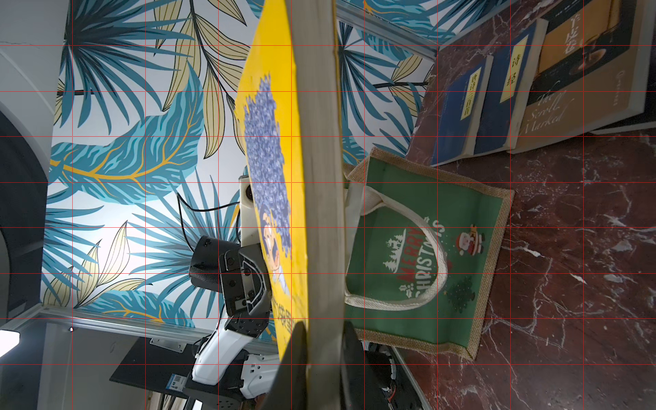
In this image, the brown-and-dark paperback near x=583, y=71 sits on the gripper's right.
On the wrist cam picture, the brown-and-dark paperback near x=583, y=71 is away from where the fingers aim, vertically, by 10 centimeters up.
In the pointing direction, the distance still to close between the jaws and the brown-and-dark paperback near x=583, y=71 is 26 centimeters.
